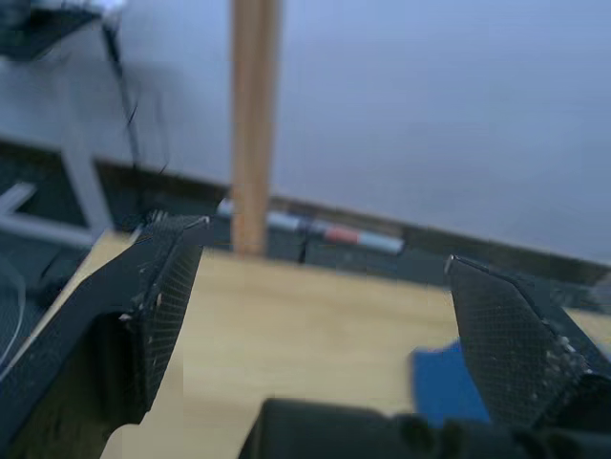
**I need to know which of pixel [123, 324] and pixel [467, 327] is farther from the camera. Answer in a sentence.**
Given pixel [123, 324] and pixel [467, 327], the farther one from the lens is pixel [467, 327].

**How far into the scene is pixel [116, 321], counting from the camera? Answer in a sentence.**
From the lens, pixel [116, 321] is about 6.1 centimeters away.

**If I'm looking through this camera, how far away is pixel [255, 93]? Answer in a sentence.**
The range from the camera to pixel [255, 93] is 22.4 centimeters.

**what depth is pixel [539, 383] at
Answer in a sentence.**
The camera sees pixel [539, 383] at a depth of 6.7 centimeters.

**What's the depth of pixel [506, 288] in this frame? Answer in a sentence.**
Looking through the camera, pixel [506, 288] is about 7.8 centimeters away.

